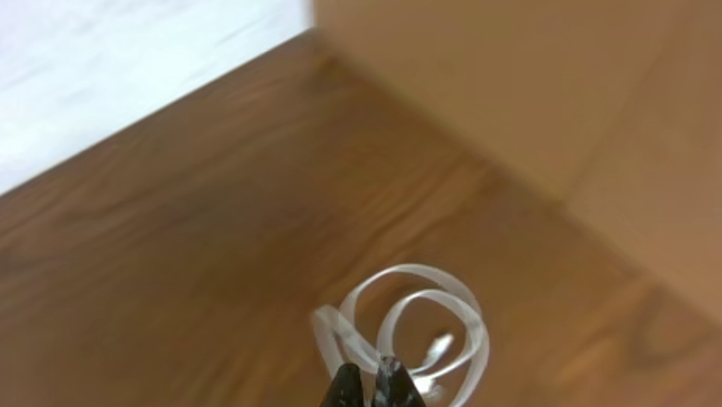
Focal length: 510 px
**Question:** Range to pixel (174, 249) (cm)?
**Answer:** 50.5cm

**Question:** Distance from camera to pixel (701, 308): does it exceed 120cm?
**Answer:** nope

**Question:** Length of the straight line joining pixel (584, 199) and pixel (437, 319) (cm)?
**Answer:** 19.8cm

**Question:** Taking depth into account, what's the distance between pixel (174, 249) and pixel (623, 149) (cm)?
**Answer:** 43.4cm

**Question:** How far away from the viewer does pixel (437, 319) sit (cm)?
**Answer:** 46.6cm

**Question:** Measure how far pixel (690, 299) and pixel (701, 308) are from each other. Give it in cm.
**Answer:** 1.2cm

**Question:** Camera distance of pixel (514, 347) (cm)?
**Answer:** 45.1cm

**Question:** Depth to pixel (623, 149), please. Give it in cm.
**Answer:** 44.8cm

